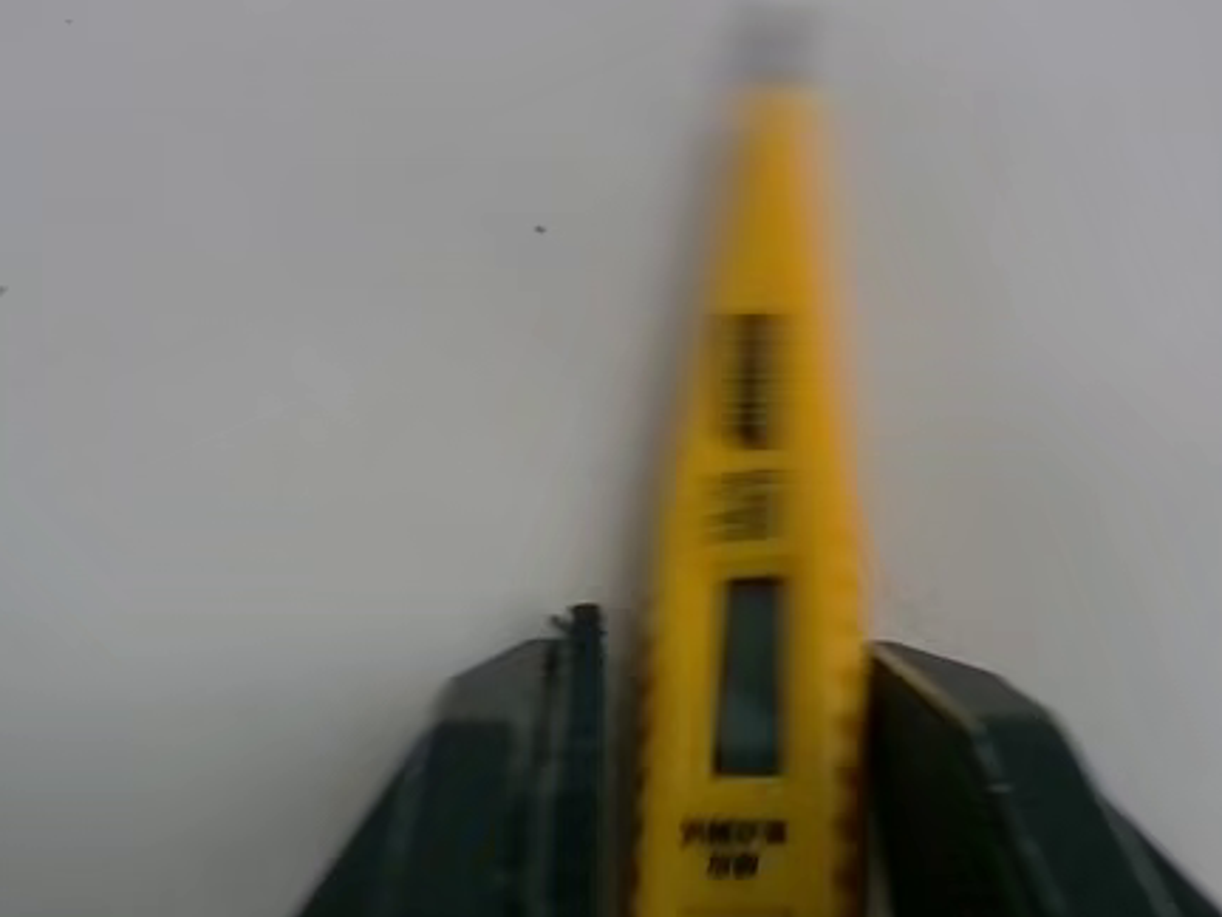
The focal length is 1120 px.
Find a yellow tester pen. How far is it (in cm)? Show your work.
Position in the image: (748, 802)
Edge pixels: (637, 691), (866, 696)
Apparent size = √((866 - 637)² + (696 - 691)²) = 229 px
Real size ≈ 1.9 cm
Depth = focal length · real size / apparent size = 1120 · 1.9 / 229 = 9.3 cm
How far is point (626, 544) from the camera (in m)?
0.098
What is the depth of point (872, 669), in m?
0.091
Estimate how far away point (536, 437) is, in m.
0.101
